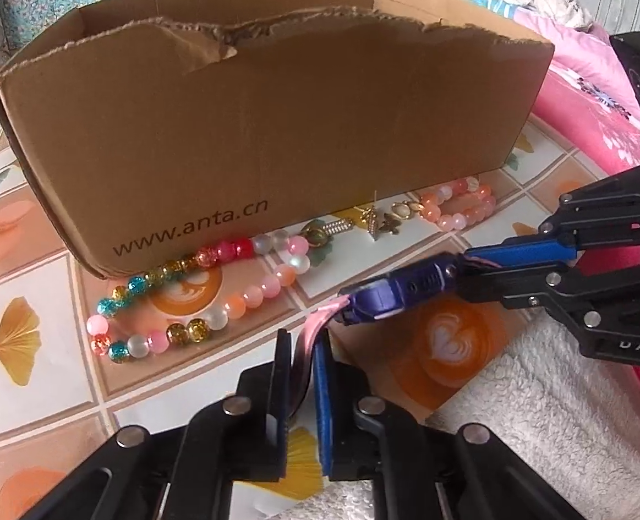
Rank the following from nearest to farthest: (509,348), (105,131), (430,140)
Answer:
1. (105,131)
2. (509,348)
3. (430,140)

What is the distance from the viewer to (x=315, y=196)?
6.58 inches

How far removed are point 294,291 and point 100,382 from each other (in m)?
0.09

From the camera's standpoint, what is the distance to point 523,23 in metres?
0.48

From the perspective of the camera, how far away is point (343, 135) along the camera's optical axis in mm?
143

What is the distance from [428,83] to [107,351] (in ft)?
0.61

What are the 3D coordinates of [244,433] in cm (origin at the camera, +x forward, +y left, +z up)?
(7.1, 1.7, -4.1)

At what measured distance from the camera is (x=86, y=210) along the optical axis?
0.11 m

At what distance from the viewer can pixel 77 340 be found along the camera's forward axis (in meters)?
0.12

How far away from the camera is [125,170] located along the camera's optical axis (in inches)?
4.27

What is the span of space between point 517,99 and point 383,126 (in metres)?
0.11

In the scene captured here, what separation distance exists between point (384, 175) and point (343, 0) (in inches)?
10.01

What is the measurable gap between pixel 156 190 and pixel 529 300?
0.16 m

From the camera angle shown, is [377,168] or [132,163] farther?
[377,168]

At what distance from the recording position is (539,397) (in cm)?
13.4

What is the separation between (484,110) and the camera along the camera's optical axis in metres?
0.17

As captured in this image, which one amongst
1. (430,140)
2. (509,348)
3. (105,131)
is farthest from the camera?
(430,140)

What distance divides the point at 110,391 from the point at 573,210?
0.21 m

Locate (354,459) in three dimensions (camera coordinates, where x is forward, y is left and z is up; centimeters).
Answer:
(6.5, -0.8, -4.4)

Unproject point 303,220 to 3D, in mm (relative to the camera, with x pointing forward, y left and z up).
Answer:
(176, 9, 21)

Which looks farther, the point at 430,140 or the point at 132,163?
the point at 430,140

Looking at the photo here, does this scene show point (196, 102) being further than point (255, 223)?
No

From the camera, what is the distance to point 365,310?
0.12 meters
